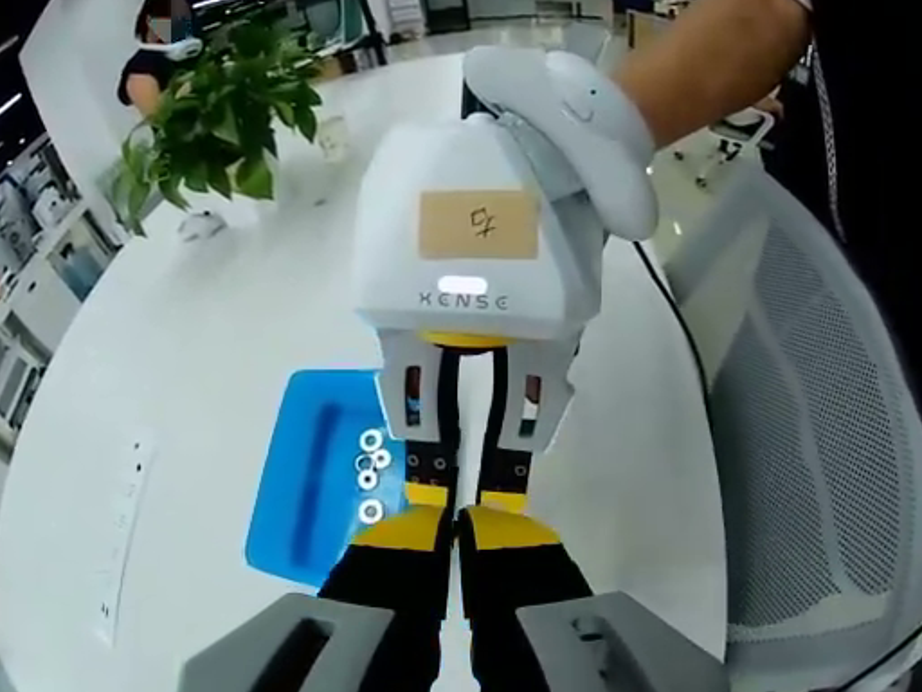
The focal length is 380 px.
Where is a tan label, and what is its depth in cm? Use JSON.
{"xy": [467, 224], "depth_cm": 7.9}
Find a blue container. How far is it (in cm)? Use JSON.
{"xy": [307, 521], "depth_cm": 27.0}
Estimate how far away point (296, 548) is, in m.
0.25
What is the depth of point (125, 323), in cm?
50.0
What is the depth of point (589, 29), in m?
0.77
